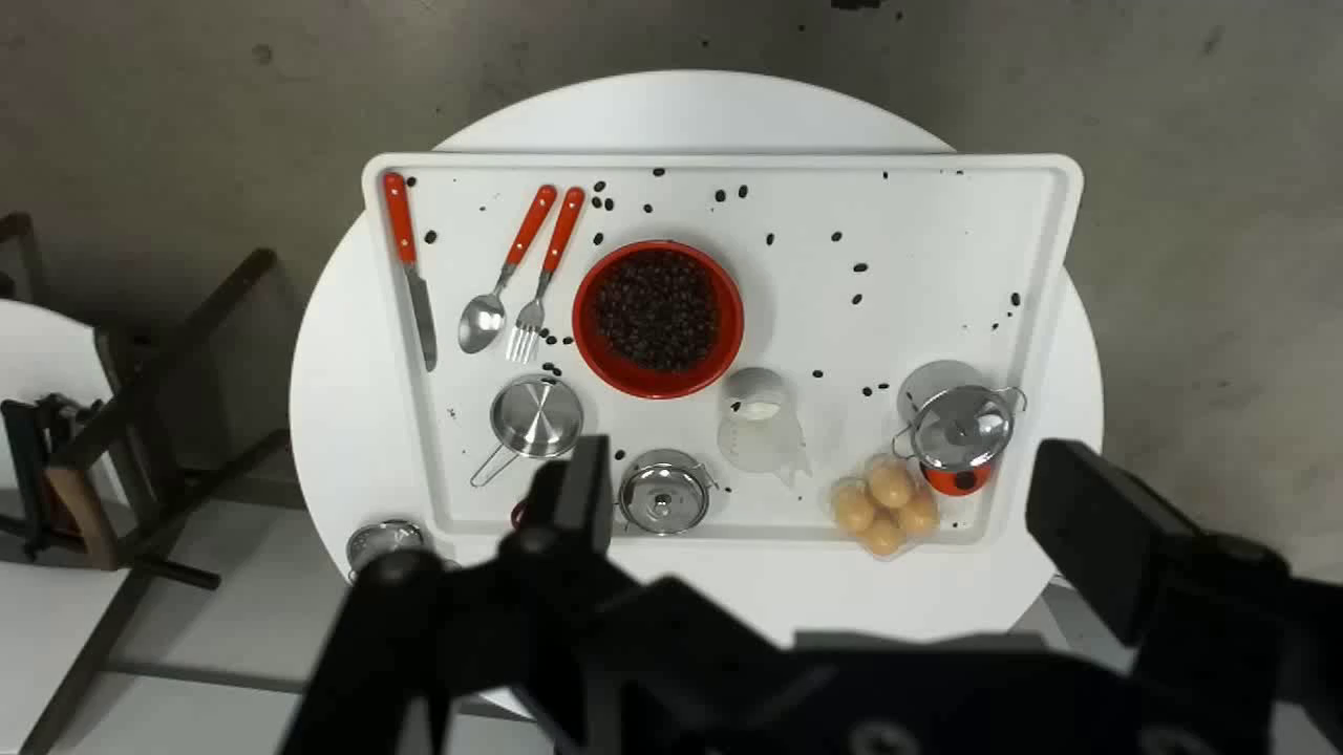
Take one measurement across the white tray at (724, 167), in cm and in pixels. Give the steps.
Actual size ≈ 66.4 cm
Edges: (396, 351), (1046, 354)
Apparent size = √((1046 - 396)² + (354 - 351)²) = 650 px
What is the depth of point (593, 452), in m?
0.15
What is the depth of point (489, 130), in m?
0.72
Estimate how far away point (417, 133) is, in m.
1.53
